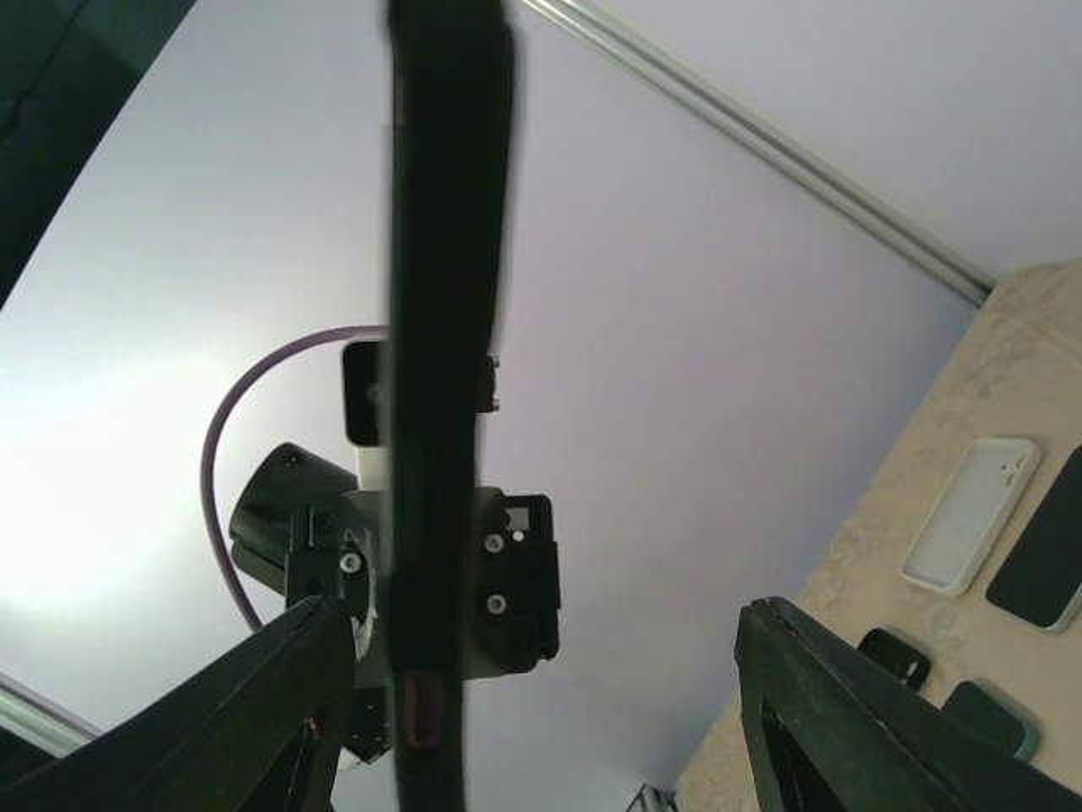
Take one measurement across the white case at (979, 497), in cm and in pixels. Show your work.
Physical size ≈ 15.3 cm
Opposite edges: (928, 587), (1012, 439)
Size in the image = √((1012 - 928)² + (587 - 439)²) = 170 px
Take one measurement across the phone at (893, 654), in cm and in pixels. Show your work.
Physical size ≈ 6.5 cm
Opposite edges: (866, 634), (925, 677)
Size in the image = √((925 - 866)² + (677 - 634)²) = 73 px
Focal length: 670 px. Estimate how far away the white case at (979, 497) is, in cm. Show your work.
Depth = focal length × physical size / size in the image = 670 × 15.3 / 170 = 60.3 cm
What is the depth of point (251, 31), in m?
0.731
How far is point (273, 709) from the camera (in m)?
0.070
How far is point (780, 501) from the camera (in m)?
0.800
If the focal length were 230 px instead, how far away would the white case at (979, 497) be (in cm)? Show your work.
Depth = focal length × physical size / size in the image = 230 × 15.3 / 170 = 20.7 cm
